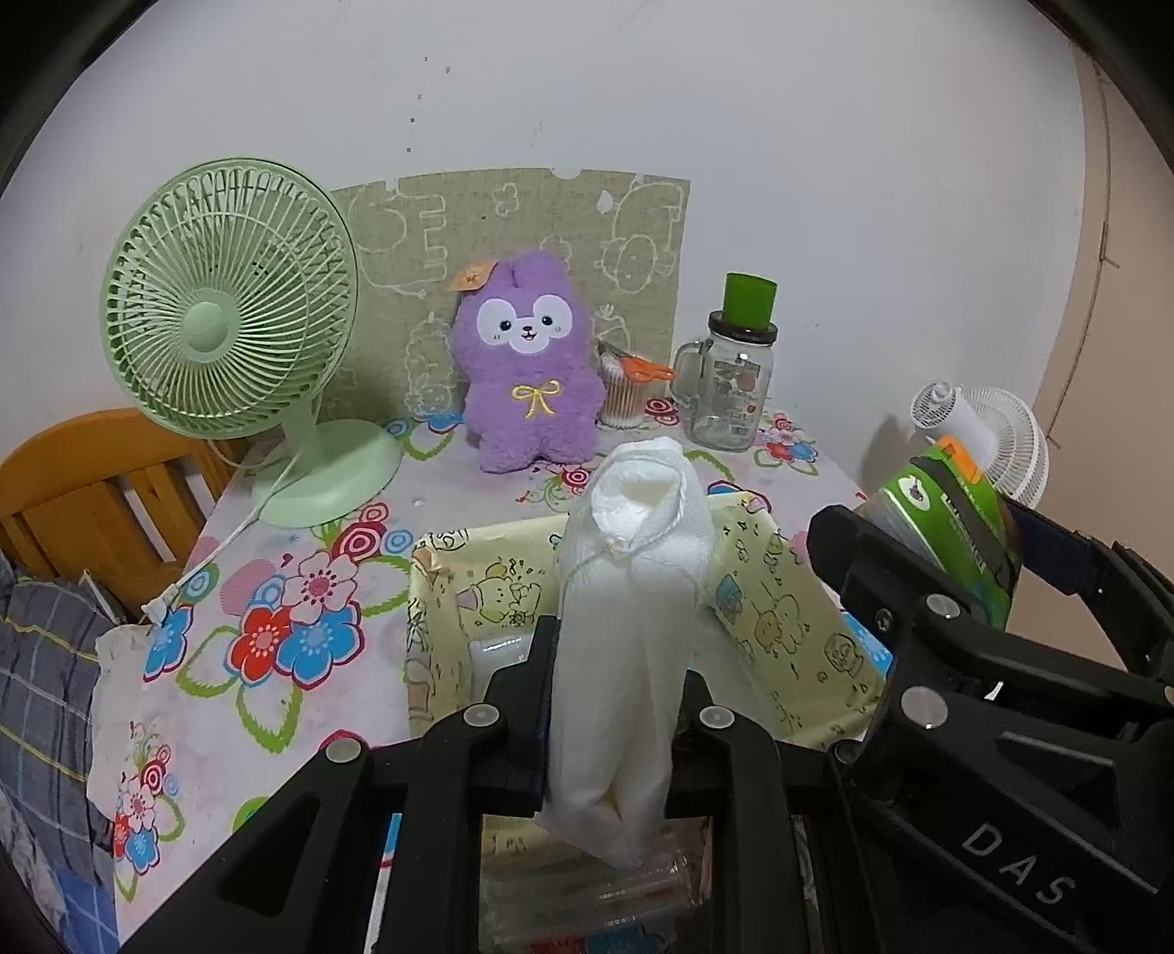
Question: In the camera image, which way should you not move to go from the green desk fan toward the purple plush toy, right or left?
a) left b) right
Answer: a

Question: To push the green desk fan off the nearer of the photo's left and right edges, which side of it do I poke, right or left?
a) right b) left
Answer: a

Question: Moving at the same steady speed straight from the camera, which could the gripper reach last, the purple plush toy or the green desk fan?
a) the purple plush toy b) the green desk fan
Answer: a

